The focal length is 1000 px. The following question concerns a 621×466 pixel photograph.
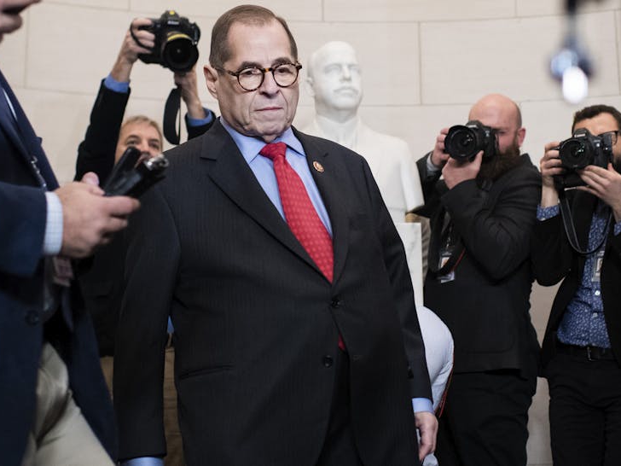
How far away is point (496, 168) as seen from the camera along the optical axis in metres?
4.30

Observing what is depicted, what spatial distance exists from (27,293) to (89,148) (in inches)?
66.4

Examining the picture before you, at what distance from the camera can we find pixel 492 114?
446 centimetres

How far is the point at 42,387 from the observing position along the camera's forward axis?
1707 mm

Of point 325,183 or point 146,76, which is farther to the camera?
point 146,76

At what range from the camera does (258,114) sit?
2554mm

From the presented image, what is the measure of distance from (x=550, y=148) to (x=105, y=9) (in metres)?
3.21

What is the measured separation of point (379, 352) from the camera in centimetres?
236

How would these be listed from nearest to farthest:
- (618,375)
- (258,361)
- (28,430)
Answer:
(28,430), (258,361), (618,375)

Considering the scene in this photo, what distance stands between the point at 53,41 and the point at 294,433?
423 centimetres

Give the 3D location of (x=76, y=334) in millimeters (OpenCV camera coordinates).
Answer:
(-427, 185, 1817)

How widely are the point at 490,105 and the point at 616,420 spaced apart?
59.9 inches

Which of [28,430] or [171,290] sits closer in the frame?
[28,430]

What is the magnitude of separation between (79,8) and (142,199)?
12.7 ft

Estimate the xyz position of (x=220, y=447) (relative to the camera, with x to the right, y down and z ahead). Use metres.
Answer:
(-0.20, 0.48, 2.22)

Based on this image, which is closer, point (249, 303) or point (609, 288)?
point (249, 303)

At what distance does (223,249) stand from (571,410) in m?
2.00

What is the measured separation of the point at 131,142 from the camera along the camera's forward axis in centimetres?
457

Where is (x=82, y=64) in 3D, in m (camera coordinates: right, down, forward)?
(-1.35, -1.00, 5.88)

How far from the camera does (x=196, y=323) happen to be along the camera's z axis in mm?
2330

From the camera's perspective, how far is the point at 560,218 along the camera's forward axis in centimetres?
397

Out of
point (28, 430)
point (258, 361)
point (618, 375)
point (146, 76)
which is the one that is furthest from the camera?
point (146, 76)

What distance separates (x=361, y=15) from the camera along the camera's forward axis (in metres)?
6.48
